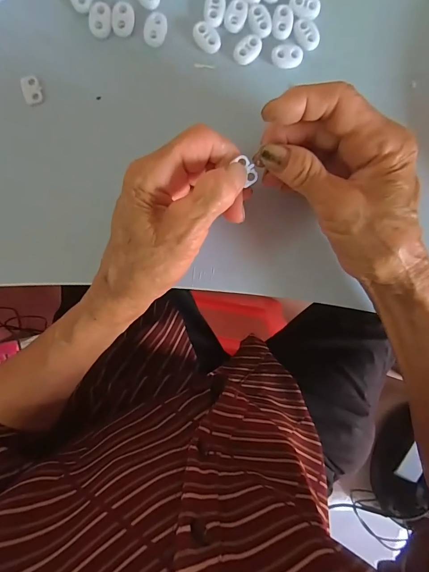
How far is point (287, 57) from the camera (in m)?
0.245
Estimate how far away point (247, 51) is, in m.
0.244
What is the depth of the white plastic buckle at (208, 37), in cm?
24.4
